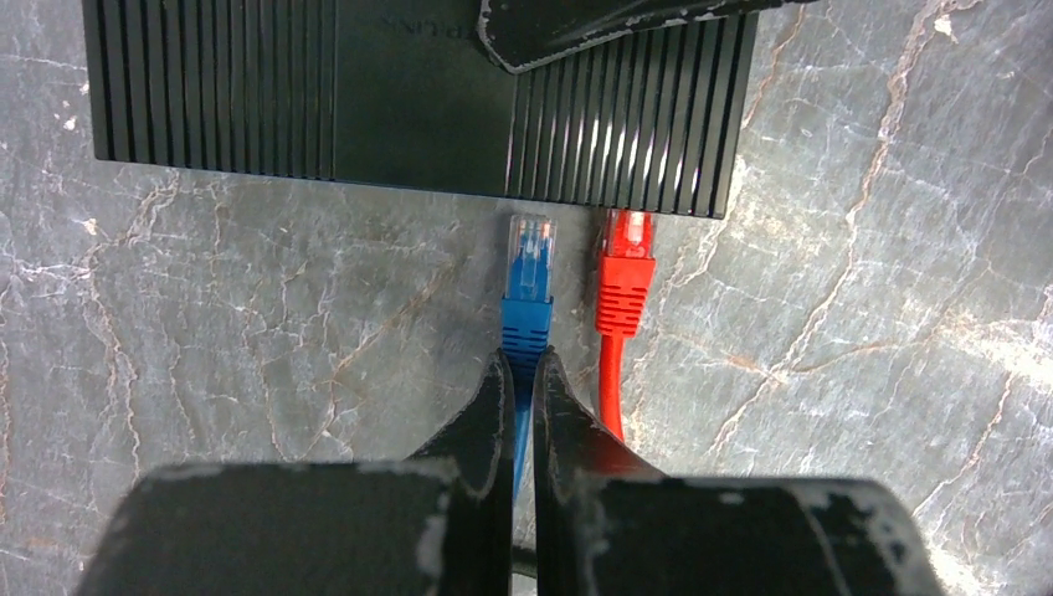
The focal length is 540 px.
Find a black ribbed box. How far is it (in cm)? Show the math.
Pixel: (323, 90)
Opposite edges: (90, 83), (740, 115)
Apparent size = sqrt((740 - 90)^2 + (115 - 83)^2) = 651 px
True size: about 13.8 cm
Depth = focal length * true size / apparent size = 540 * 13.8 / 651 = 11.4 cm
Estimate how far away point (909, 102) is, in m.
0.146
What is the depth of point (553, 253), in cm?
15.1
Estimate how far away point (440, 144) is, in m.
0.118
